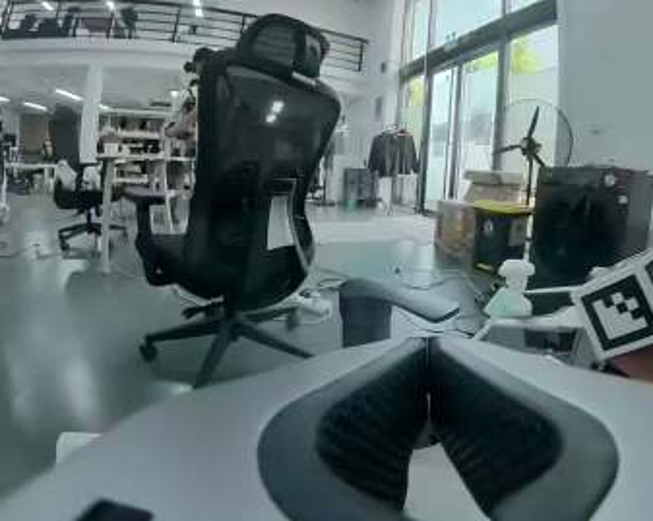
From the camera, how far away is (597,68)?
1348 mm

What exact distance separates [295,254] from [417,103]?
15.930 feet

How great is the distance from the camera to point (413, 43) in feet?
15.027

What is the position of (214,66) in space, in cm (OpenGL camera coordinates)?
(-30.6, 44.9, -64.4)

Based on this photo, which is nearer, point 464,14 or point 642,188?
point 642,188

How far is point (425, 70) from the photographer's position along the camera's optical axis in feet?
13.701

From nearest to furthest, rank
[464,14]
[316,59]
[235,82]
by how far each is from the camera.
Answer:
[235,82]
[316,59]
[464,14]

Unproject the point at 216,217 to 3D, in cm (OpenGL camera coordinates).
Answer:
(-32.5, 11.5, -88.4)

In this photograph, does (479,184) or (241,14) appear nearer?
(479,184)

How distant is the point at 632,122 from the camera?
3.976 ft

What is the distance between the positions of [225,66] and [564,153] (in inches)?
99.22

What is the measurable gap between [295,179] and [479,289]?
1.566 m

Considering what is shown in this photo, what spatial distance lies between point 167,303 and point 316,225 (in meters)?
2.507

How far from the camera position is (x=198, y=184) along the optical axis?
819 millimetres

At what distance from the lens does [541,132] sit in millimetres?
2113

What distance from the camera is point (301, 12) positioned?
16.636 ft

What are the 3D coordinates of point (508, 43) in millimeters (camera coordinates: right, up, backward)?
(2077, 2664, -2457)

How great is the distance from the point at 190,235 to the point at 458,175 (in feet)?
12.957

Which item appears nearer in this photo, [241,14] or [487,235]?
[487,235]

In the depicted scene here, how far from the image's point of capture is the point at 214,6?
4630mm

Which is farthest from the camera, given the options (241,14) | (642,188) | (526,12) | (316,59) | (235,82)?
(241,14)

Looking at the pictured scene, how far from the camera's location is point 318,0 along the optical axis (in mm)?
5006

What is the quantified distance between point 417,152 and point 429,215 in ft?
3.916
